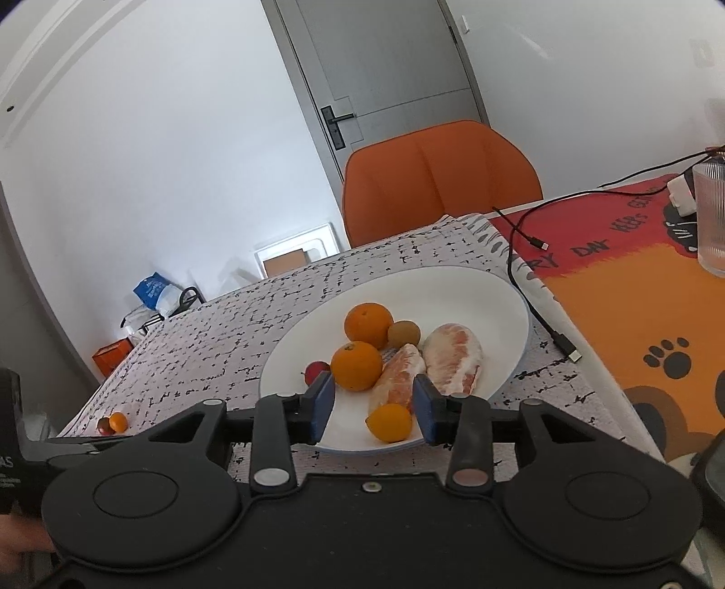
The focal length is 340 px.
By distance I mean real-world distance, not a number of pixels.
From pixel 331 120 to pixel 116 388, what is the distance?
1532 mm

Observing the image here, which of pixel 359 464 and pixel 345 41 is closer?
pixel 359 464

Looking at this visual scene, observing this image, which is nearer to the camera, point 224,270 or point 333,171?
point 333,171

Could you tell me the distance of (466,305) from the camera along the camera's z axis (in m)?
0.276

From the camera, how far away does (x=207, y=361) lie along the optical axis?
37.8 centimetres

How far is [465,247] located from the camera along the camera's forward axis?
16.59 inches

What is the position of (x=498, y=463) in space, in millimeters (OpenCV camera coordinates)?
(68, 90, 161)

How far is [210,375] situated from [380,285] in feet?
0.720

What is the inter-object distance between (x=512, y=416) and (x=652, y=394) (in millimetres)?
164

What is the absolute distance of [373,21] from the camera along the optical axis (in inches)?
50.15

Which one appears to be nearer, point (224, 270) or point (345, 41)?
point (345, 41)

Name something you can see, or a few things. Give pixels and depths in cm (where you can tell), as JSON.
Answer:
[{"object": "small orange citrus", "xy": [391, 422], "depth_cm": 18.8}, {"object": "brownish-green round fruit", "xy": [403, 334], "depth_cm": 26.6}, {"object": "small red fruit", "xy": [316, 372]}]

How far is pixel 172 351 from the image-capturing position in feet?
1.503

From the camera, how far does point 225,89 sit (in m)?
1.409

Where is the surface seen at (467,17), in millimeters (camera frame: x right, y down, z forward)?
(432, -1299, 1102)

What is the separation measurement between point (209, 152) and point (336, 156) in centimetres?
71.4

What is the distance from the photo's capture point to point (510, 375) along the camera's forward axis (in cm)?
17.0

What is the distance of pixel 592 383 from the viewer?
0.178 m
